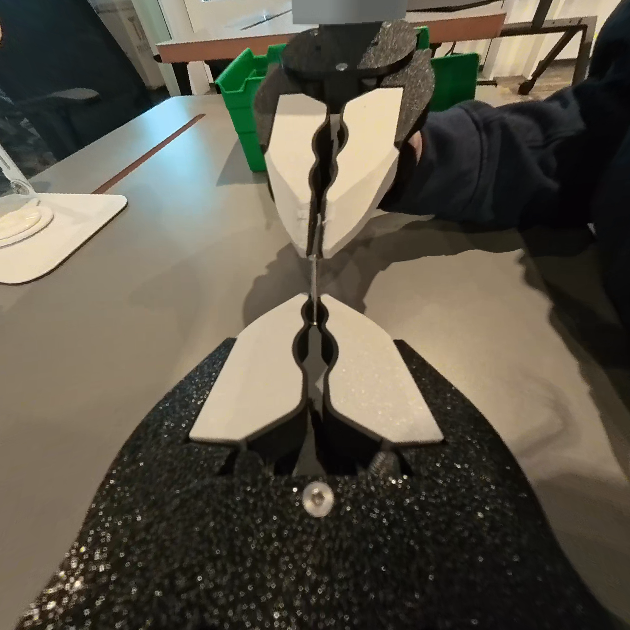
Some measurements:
(1) I want the one farther from the camera, the spot at pixel (346,402) or the spot at pixel (276,610).
Solution: spot at pixel (346,402)
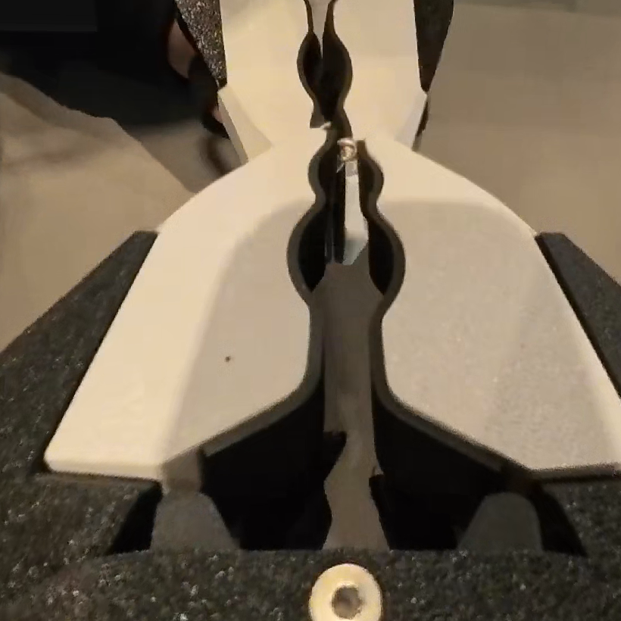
(2) I want the one farther from the camera, the spot at pixel (565,129) or the spot at pixel (291,228).
Solution: spot at pixel (565,129)
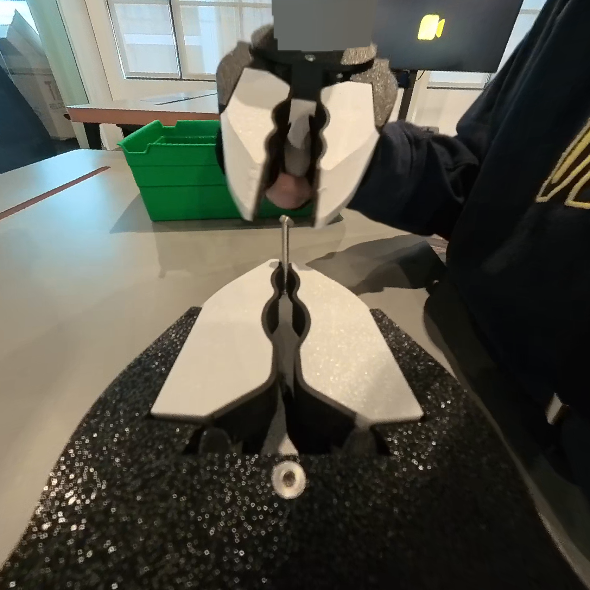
(3) I want the one farther from the camera, the spot at pixel (163,428) or the spot at pixel (173,266).
Solution: spot at pixel (173,266)
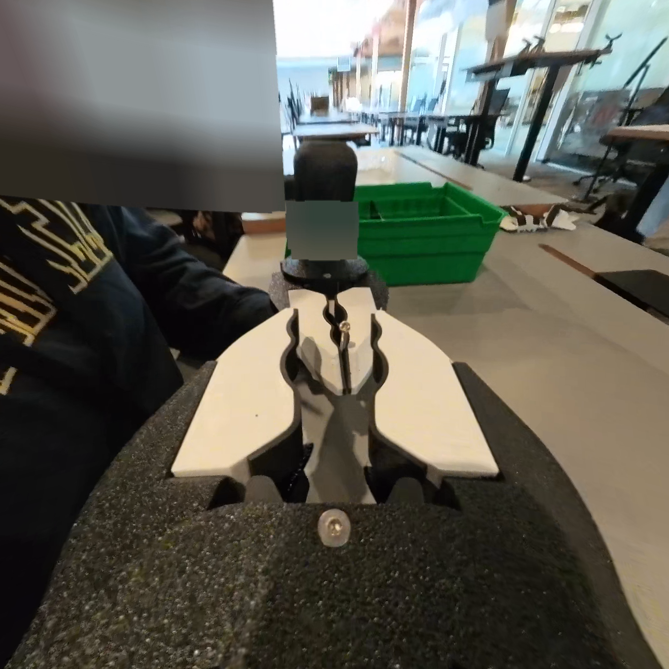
(4) I want the one farther from the camera, the spot at pixel (238,373) or the spot at pixel (126,231).
Solution: spot at pixel (126,231)
